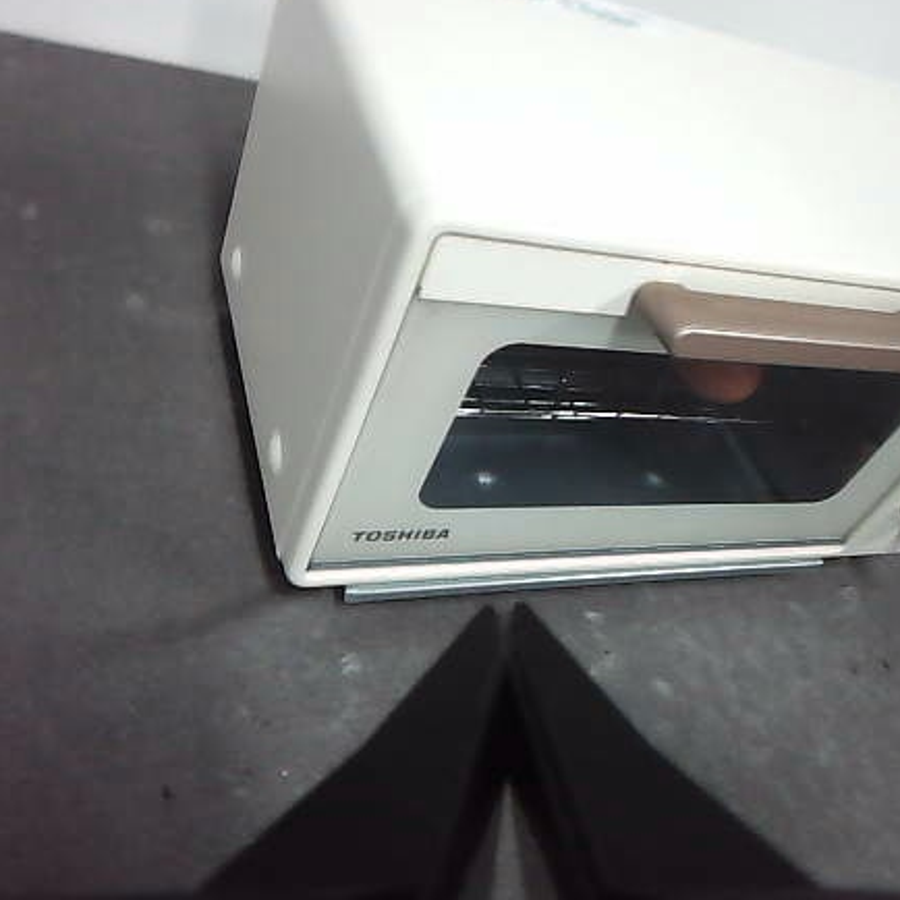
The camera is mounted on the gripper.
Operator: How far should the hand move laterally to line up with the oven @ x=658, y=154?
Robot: 5.4 cm right
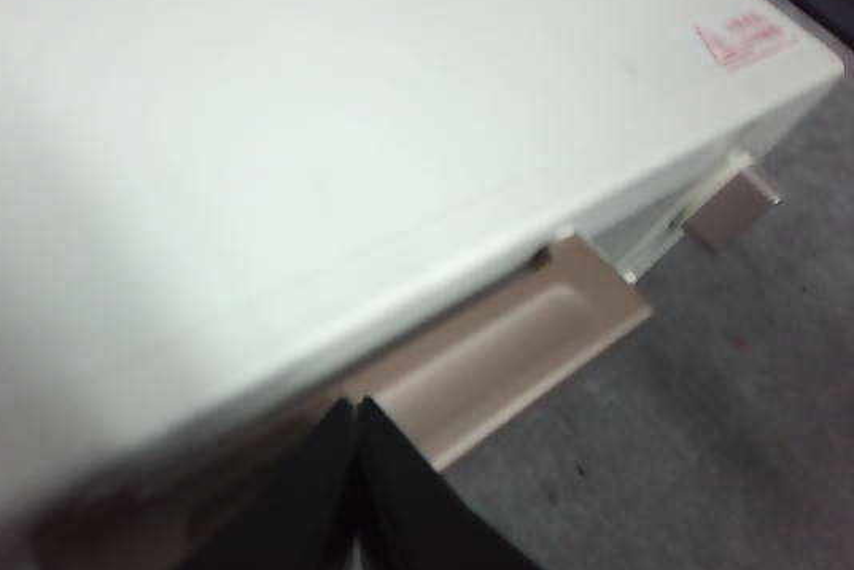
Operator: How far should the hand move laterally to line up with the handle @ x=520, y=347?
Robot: 3.3 cm right
